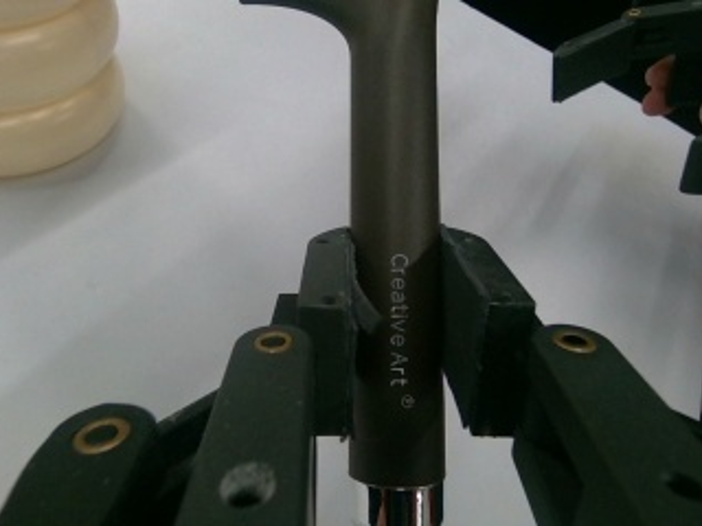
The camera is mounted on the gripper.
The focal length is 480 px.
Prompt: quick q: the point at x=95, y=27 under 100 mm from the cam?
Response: no

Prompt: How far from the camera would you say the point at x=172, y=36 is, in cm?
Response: That's 28.8 cm.

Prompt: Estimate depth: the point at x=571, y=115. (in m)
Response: Estimated at 0.358 m.

